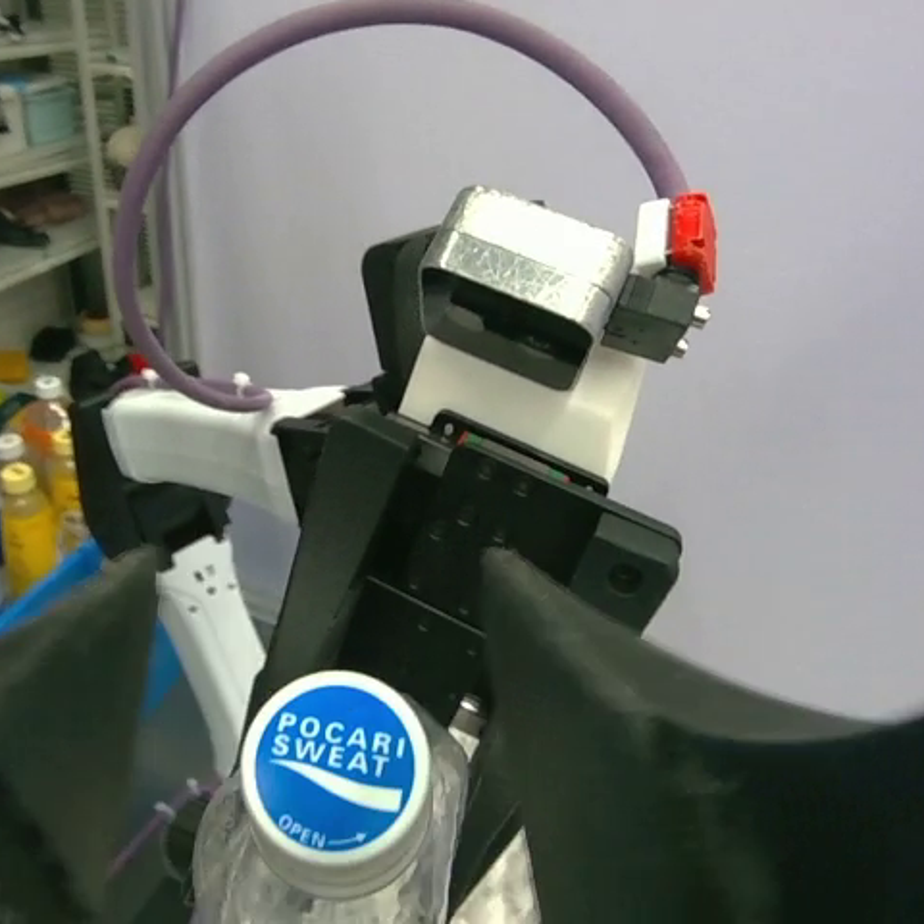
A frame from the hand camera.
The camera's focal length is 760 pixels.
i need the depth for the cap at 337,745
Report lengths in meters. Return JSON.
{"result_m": 0.115}

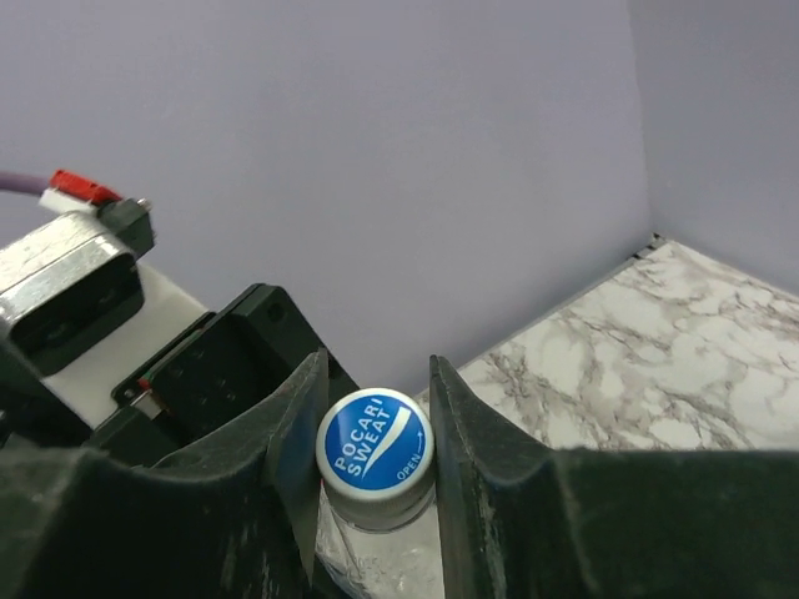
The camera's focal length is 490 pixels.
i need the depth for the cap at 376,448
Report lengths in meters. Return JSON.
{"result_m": 0.119}

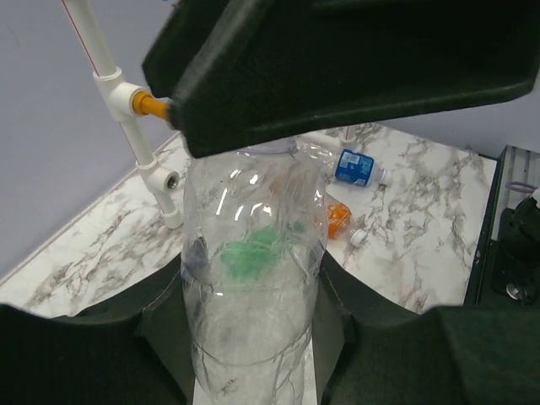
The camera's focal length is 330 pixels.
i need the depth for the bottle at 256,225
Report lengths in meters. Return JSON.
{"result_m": 0.098}

